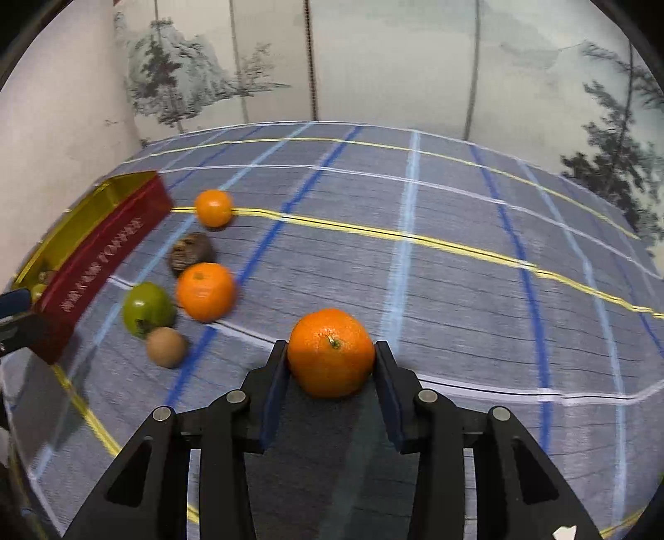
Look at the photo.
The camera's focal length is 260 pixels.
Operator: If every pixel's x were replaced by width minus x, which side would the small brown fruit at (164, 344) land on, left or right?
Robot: Right.
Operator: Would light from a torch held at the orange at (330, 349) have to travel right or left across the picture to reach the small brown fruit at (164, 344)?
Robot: Left.
